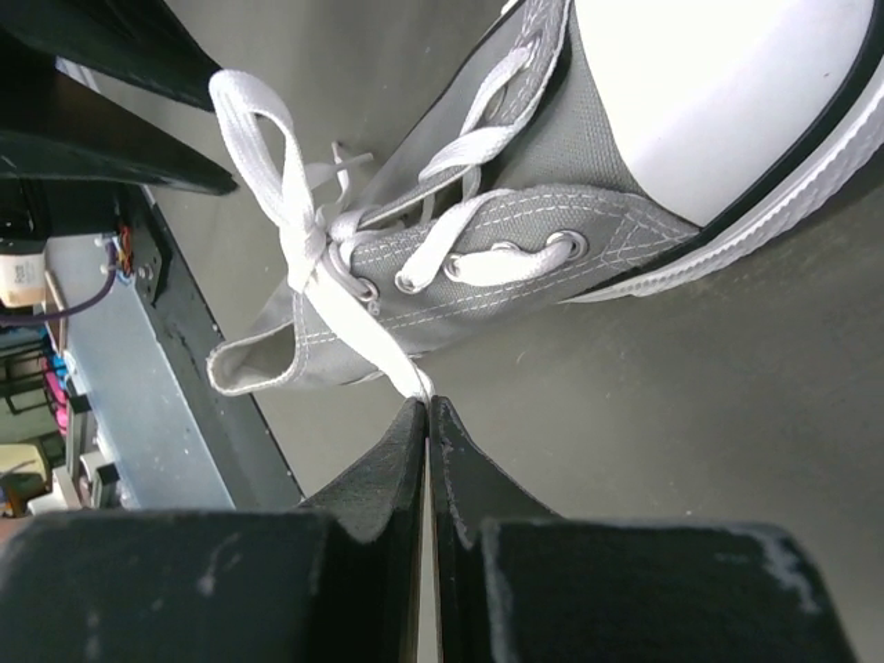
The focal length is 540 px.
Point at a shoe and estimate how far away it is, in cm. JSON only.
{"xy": [615, 148], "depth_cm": 11.8}
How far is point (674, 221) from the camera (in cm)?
12.0
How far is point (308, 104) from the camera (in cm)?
26.7
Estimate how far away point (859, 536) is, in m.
0.14
